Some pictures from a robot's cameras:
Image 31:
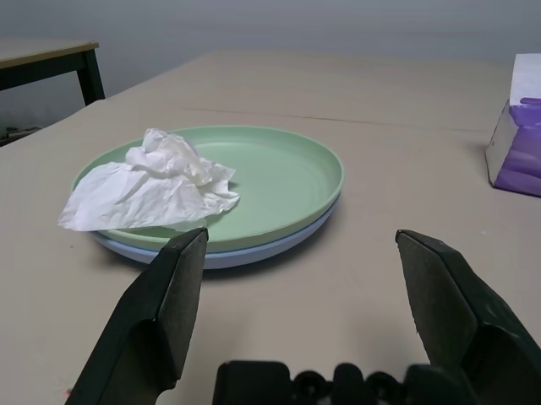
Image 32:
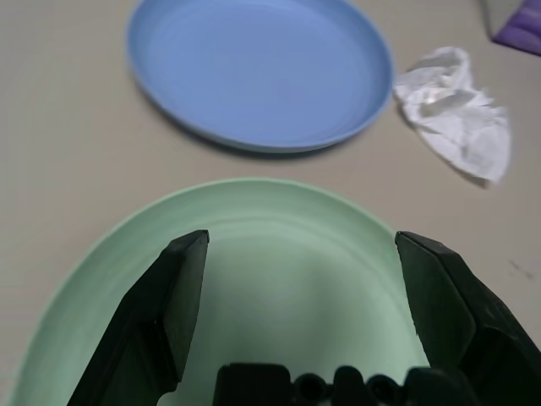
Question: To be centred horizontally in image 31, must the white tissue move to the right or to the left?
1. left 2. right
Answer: 2. right

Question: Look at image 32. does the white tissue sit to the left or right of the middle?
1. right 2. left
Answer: 1. right

